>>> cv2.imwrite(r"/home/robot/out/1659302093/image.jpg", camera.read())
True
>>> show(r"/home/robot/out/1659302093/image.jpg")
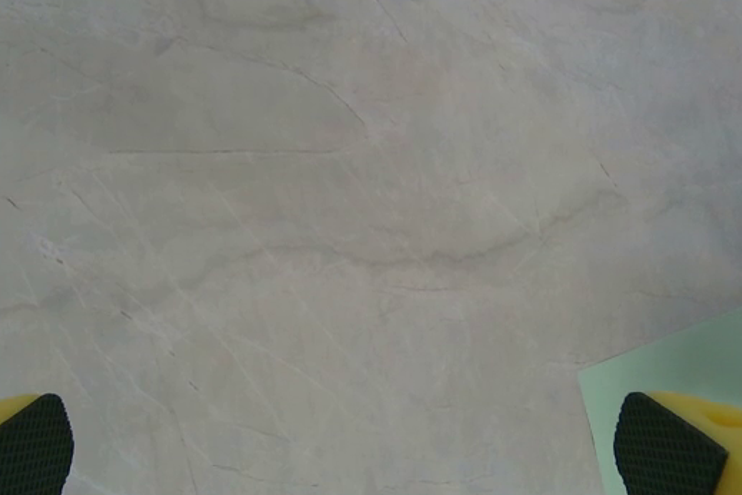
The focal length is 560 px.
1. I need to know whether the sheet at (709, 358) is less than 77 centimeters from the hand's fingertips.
Yes.
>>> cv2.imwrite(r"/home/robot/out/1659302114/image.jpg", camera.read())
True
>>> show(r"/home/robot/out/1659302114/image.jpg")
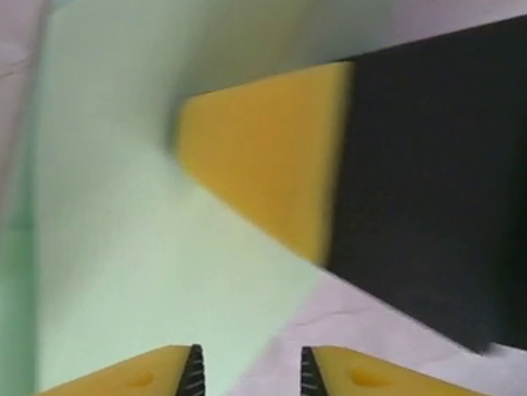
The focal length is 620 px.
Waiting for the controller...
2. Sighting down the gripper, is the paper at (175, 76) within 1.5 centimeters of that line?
No.
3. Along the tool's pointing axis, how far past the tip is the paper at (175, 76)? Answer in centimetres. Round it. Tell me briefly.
Still 5 centimeters.
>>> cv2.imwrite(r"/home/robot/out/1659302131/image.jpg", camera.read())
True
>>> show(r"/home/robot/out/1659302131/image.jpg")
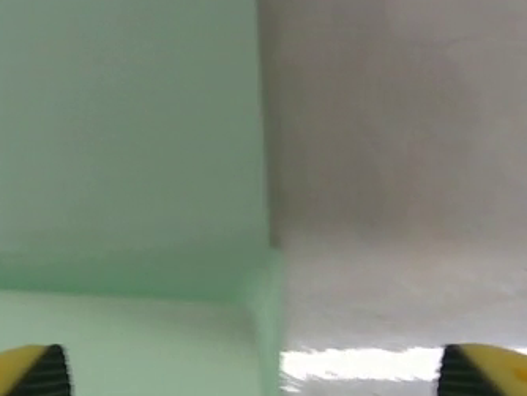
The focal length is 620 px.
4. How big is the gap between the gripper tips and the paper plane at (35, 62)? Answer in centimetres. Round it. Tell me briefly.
Around 8 centimeters to the paper plane at (35, 62).
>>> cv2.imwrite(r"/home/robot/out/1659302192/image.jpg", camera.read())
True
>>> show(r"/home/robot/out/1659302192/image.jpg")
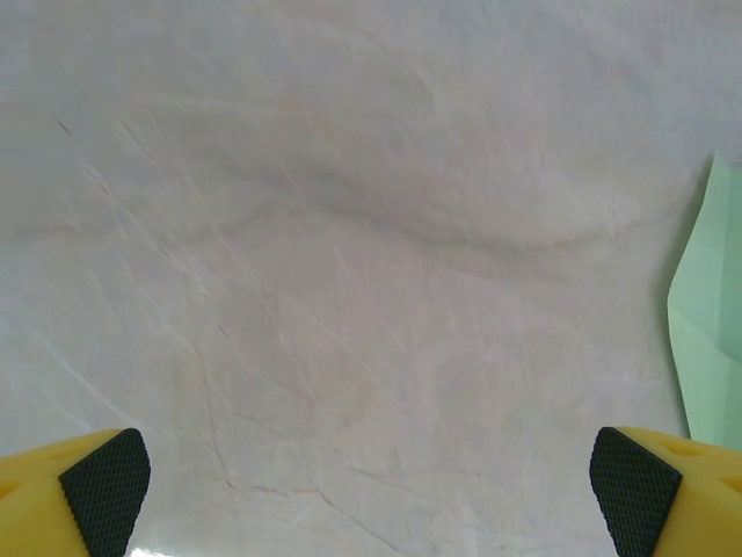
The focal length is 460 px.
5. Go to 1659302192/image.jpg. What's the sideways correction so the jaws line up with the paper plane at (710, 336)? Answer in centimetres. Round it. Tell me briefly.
About 19 centimeters to the right.
